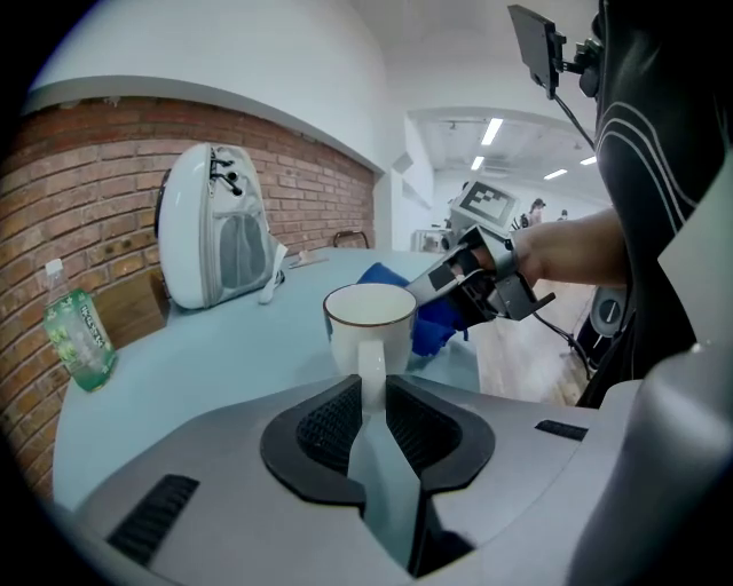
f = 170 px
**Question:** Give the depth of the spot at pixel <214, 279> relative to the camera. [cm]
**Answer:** Its depth is about 29.5 cm.

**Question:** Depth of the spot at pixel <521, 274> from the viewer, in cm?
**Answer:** Maybe 14.9 cm.

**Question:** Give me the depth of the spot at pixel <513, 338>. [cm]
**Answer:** About 134.6 cm.

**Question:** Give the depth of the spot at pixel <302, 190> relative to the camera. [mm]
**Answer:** 856 mm.

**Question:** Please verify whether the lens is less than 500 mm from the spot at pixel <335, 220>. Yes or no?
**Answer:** No

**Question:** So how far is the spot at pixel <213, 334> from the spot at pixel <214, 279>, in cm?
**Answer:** Looks like 13.3 cm.

